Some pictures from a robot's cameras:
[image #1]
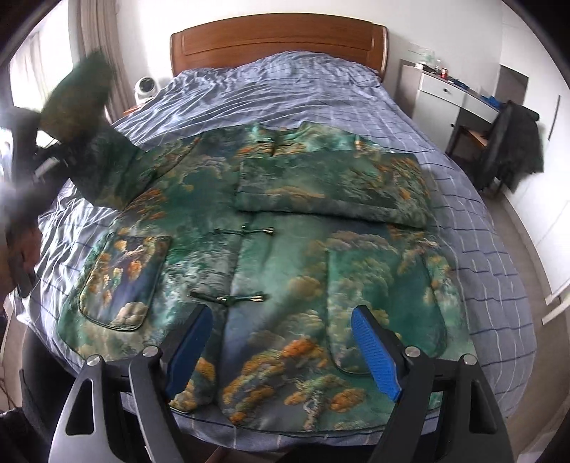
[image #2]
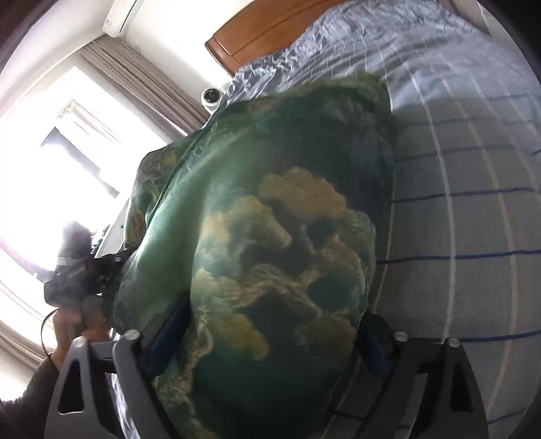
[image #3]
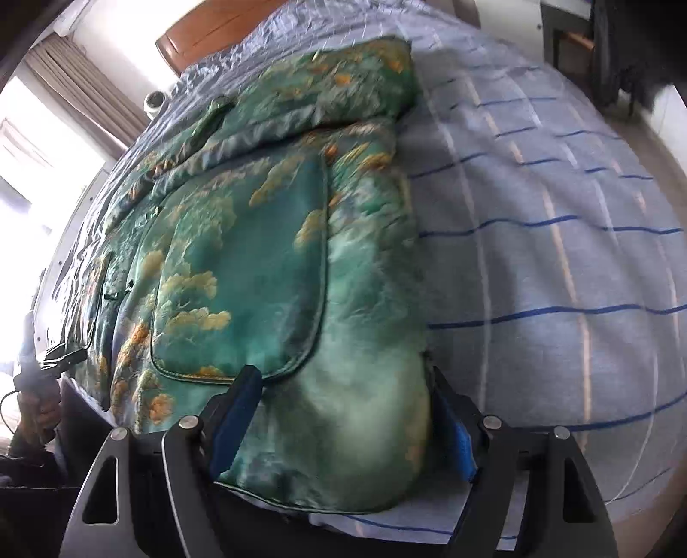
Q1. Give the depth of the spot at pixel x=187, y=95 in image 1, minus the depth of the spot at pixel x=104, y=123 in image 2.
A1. -27.6 inches.

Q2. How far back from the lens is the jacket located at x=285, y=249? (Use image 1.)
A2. 9.5 inches.

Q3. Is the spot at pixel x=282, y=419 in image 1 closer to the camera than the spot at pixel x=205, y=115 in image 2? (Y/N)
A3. Y.

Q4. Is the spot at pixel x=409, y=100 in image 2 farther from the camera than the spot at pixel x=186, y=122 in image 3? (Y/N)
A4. N.

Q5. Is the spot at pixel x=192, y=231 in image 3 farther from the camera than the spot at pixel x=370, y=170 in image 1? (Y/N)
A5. N.

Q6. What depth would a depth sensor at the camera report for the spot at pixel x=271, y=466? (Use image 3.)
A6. 3.5 inches.

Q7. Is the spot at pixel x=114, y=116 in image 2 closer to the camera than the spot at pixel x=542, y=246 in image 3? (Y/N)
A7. N.

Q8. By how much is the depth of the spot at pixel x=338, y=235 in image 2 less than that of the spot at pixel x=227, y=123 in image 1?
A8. 19.6 inches.

